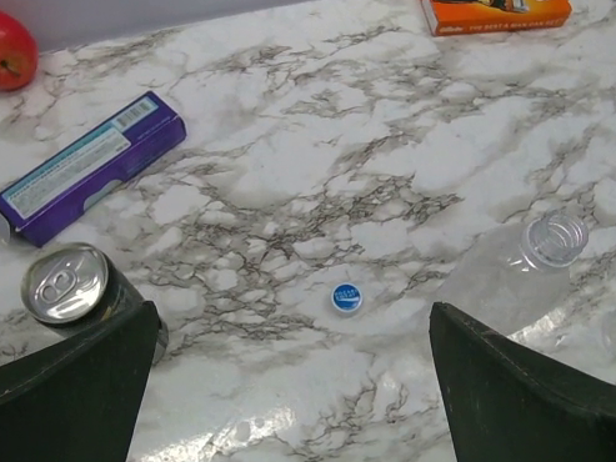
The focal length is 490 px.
Are the gripper fingertips closer than 20 centimetres to the blue bottle cap at (346, 296)? Write 1 for yes and 0 for no.
0
